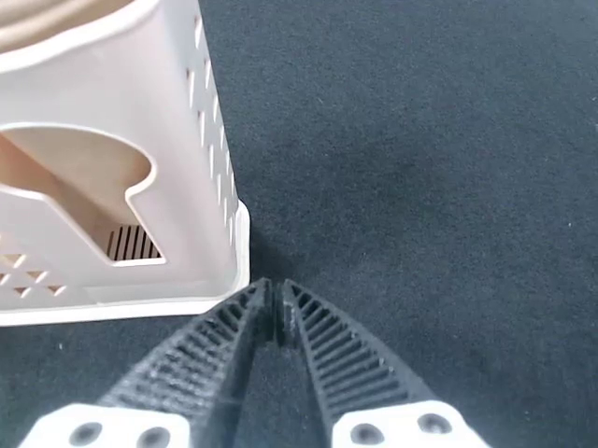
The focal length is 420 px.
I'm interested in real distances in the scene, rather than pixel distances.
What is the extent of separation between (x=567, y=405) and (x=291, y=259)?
13.5 centimetres

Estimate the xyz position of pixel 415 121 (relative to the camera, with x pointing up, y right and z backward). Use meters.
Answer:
(0.059, 0.074, -0.259)

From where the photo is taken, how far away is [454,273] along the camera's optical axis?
20.9cm

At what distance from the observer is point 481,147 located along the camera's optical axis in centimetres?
24.8

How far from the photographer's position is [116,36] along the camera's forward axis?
3.42 inches

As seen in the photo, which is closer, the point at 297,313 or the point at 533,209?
the point at 297,313

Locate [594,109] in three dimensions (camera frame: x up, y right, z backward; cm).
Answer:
(6.7, 18.5, -26.1)

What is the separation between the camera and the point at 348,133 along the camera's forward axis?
0.256 metres

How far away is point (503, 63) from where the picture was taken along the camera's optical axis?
0.930ft

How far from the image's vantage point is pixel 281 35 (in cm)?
30.3

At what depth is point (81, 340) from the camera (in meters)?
0.197

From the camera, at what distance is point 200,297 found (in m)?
0.193

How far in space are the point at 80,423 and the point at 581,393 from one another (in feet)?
0.641

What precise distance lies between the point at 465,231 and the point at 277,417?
0.130m

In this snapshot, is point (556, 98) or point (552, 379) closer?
point (552, 379)

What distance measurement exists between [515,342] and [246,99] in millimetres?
202

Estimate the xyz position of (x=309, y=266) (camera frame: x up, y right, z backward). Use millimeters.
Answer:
(-24, 8, -213)

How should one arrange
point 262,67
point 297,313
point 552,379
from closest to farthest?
point 297,313 < point 552,379 < point 262,67

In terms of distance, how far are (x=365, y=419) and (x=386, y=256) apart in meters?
0.141

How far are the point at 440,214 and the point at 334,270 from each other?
0.066m

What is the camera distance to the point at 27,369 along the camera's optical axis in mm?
190

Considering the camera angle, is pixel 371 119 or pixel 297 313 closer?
pixel 297 313

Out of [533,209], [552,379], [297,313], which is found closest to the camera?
[297,313]
